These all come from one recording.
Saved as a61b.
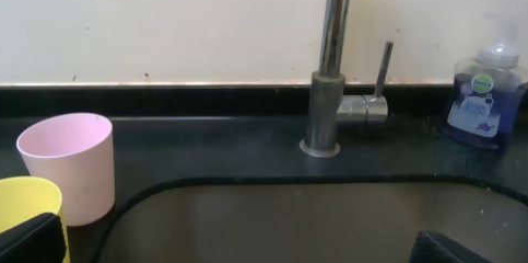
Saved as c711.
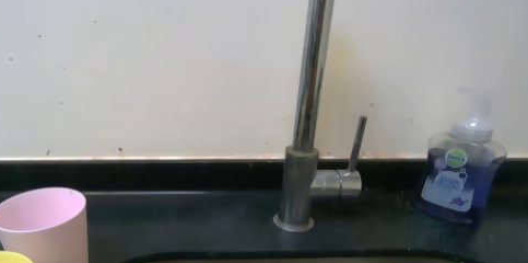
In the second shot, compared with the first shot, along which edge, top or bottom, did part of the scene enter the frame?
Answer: top
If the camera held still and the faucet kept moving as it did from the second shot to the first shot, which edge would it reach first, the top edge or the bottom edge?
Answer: the top edge
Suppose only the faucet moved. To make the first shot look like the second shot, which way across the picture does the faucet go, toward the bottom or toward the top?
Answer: toward the bottom
